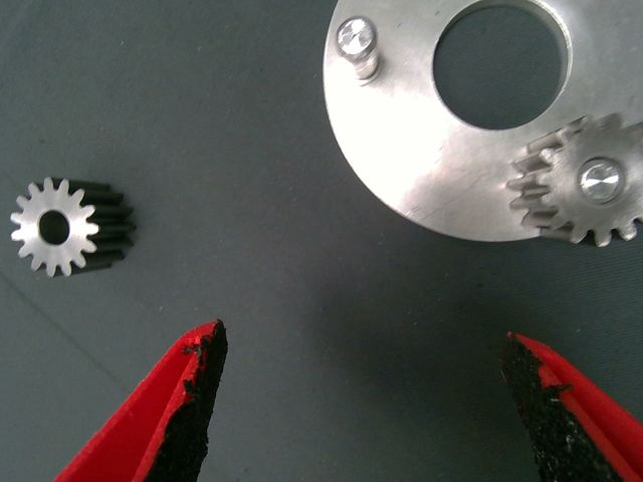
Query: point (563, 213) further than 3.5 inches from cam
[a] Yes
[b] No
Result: [a]
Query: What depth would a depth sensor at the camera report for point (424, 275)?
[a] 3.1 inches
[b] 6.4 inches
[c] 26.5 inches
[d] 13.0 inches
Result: [b]
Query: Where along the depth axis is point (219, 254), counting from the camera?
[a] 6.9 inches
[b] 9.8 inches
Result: [a]
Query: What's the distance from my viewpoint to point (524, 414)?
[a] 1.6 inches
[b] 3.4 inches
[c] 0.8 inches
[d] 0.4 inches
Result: [b]
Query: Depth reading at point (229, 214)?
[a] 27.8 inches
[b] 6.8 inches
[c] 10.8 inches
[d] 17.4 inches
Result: [b]
